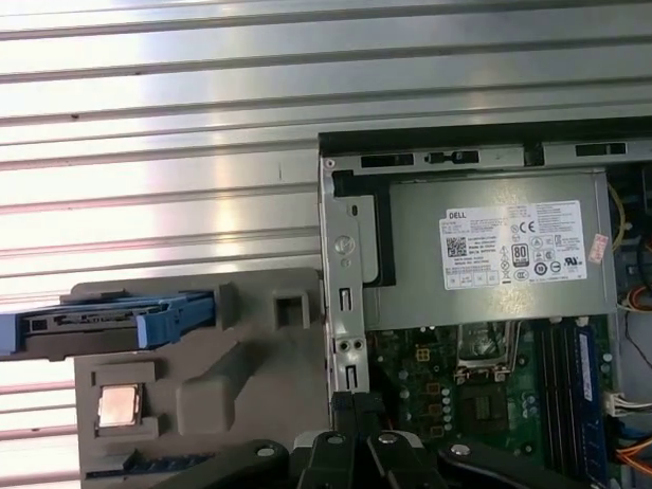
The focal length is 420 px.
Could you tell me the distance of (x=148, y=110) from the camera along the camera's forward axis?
0.385 meters

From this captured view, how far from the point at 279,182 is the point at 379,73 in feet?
0.452

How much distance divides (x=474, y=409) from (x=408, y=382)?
6.2 cm

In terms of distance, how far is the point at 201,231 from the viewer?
0.380 metres

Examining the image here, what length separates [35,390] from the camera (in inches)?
14.53

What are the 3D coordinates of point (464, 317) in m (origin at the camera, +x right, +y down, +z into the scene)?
(0.073, 0.038, 0.220)

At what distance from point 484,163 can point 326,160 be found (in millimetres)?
81

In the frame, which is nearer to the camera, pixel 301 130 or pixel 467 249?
pixel 467 249

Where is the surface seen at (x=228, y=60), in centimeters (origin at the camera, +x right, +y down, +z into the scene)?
(-9.1, -17.0, 38.9)

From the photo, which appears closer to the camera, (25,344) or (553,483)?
(553,483)

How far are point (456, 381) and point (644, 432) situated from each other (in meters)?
0.150

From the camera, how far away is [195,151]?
384 mm

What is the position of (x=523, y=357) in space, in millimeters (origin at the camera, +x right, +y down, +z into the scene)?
(171, 97, 359)

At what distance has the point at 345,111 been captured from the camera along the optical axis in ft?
1.275

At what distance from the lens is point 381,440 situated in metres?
0.115

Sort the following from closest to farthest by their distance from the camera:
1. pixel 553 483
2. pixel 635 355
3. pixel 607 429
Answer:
pixel 553 483, pixel 607 429, pixel 635 355

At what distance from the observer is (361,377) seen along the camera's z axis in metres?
0.205

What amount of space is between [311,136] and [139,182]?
16.3 centimetres

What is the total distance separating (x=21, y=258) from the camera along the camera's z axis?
0.376m

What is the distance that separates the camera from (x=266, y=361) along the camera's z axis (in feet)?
1.206

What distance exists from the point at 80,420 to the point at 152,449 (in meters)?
0.067

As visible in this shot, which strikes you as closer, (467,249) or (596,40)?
(467,249)

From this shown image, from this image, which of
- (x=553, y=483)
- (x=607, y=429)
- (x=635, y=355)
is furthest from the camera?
(x=635, y=355)
